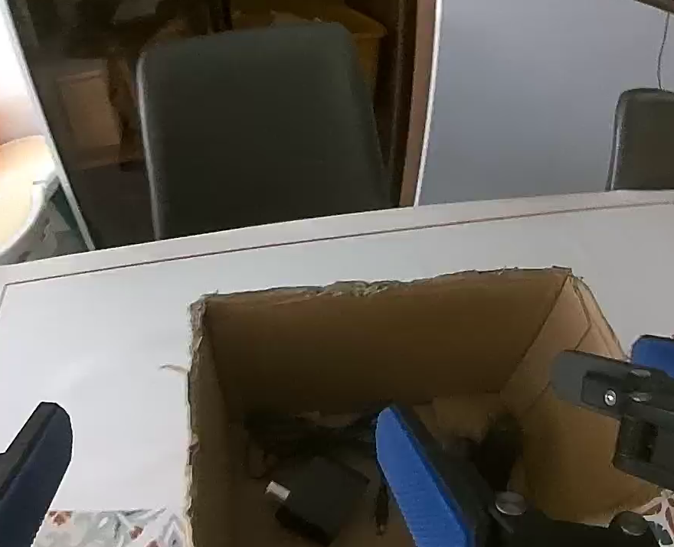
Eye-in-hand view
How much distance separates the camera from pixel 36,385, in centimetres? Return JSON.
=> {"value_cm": 35.2}
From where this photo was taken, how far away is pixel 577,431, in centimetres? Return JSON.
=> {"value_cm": 26.6}
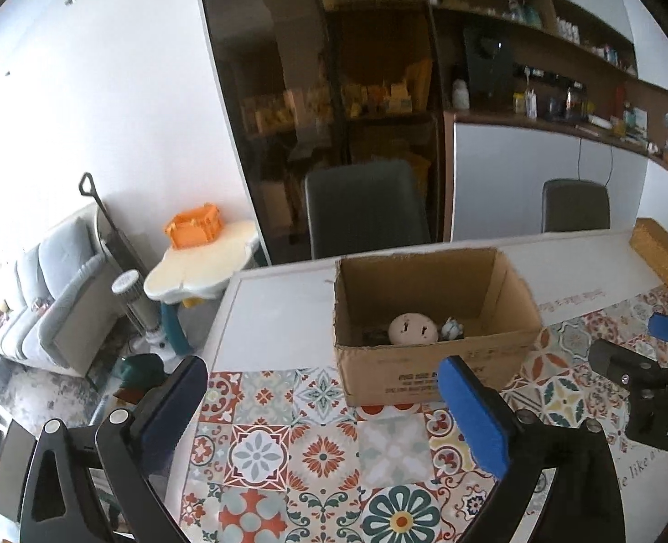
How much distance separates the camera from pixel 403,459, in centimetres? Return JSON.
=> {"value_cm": 28.4}
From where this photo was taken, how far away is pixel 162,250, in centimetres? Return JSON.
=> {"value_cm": 163.2}
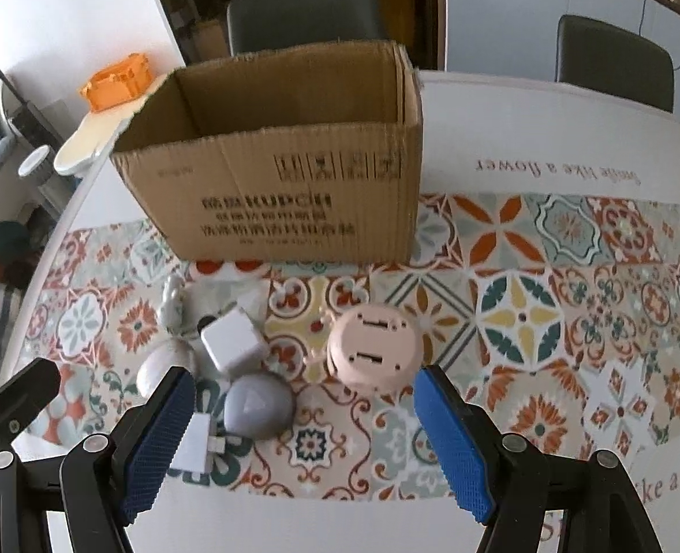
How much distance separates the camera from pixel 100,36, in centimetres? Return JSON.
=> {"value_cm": 103.7}
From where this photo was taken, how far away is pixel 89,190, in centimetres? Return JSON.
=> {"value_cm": 45.2}
